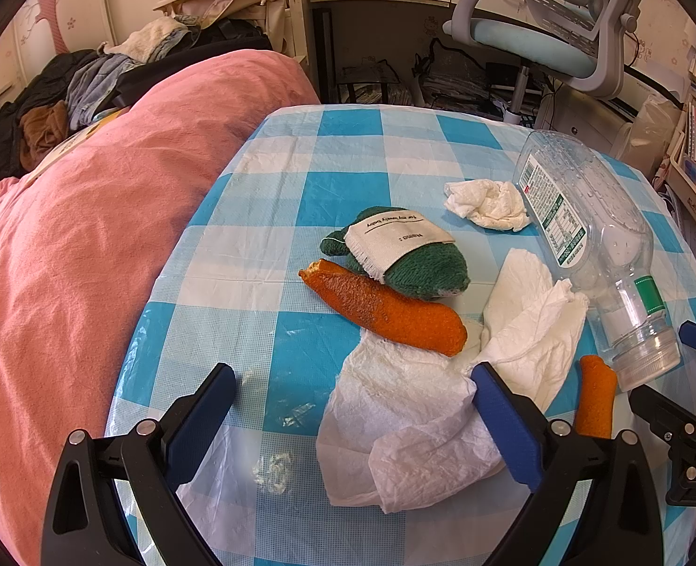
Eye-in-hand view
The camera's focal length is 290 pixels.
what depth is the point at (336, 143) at 21.4 centimeters
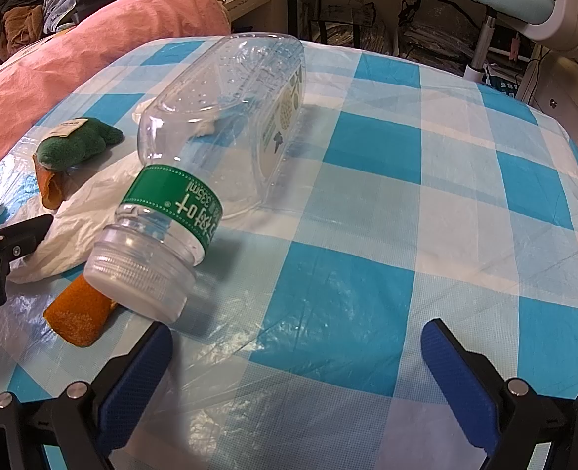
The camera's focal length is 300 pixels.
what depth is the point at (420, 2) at 88.6 centimeters
